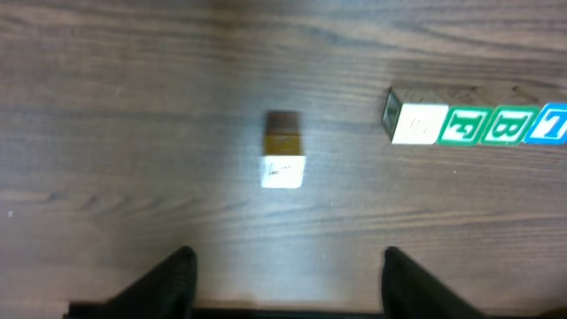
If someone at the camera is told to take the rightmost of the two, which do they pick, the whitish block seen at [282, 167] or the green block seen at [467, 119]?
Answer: The green block.
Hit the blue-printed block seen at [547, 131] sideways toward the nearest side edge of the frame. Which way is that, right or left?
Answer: Right.
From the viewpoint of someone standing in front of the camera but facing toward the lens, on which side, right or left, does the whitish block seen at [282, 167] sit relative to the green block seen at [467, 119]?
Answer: Right.
